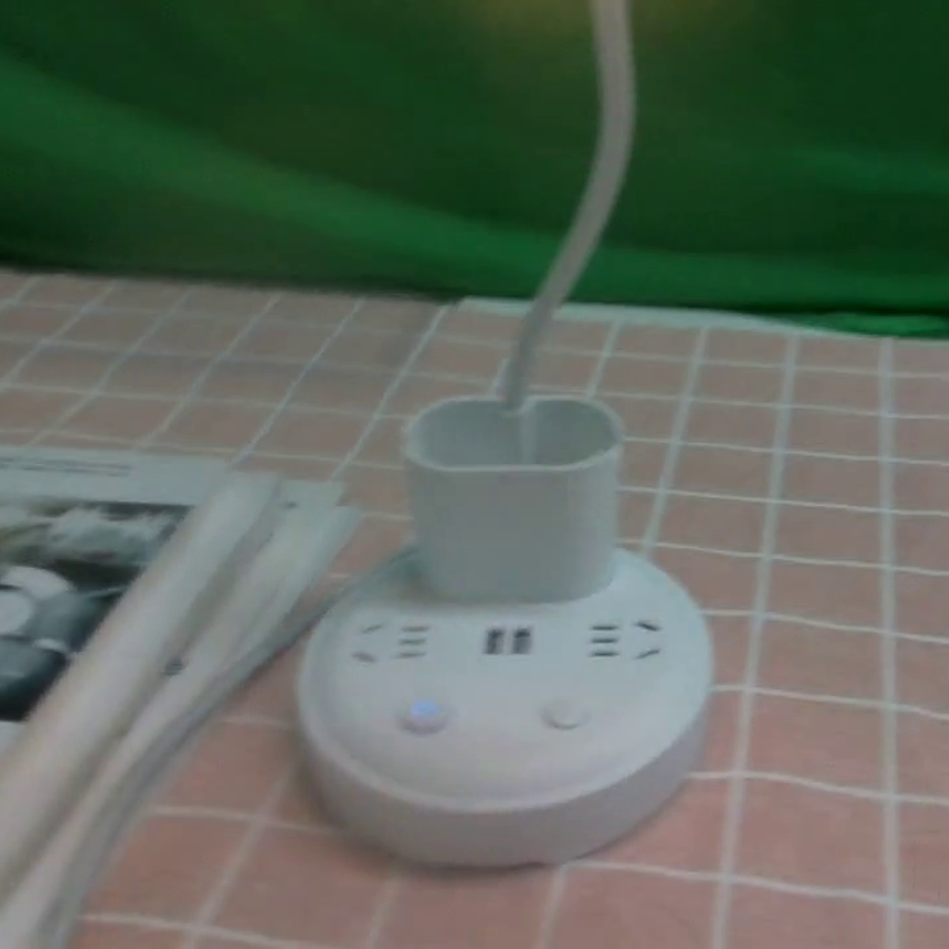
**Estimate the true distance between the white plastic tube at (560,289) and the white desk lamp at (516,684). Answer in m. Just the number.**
0.122

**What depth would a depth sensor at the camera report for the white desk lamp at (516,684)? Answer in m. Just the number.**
0.370

